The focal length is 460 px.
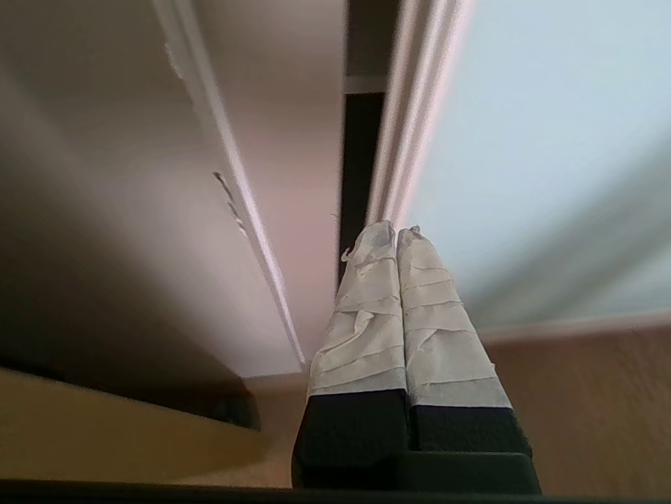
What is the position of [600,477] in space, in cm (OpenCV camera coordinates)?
(42.9, 36.3, 71.5)

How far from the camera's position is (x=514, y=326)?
2.423ft

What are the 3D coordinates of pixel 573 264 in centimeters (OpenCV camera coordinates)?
(26.2, 1.4, 49.2)

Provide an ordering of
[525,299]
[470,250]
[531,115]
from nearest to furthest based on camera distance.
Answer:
[531,115] → [470,250] → [525,299]

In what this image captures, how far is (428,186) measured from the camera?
12.12 inches

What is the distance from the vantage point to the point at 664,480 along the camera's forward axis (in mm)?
713

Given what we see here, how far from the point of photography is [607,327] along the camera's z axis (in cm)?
80.0

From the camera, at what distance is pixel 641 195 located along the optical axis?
13.73 inches

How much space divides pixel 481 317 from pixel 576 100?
1.575ft

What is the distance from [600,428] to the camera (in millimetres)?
745

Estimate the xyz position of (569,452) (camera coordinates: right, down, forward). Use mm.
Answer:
(385, 329, 730)

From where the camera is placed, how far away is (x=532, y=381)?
77.8 centimetres

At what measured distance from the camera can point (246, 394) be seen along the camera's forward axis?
77.1 centimetres

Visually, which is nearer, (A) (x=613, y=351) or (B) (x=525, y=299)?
(B) (x=525, y=299)

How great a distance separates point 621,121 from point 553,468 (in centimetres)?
65.7

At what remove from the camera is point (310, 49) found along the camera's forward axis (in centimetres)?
18.4

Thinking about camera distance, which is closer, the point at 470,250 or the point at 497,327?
the point at 470,250

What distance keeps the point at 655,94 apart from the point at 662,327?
0.747m

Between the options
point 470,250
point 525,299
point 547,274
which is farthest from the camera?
point 525,299

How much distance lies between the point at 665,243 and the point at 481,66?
370 millimetres

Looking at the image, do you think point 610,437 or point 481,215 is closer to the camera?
point 481,215

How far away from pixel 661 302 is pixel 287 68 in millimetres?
746

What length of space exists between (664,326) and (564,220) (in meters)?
0.625
